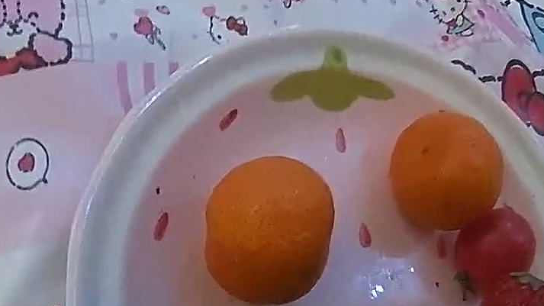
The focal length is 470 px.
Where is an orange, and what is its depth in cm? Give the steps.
Position in the image: (269, 215)
Opposite edges: (267, 304), (271, 156)
Size in pixels = sqrt((271 - 267)^2 + (304 - 156)^2) = 148 px
Actual size: about 4.2 cm
Distance = focal length * actual size / size in pixels = 470 * 4.2 / 148 = 13.3 cm
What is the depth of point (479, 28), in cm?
18.6
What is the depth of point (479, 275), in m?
0.156
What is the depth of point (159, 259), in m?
0.144
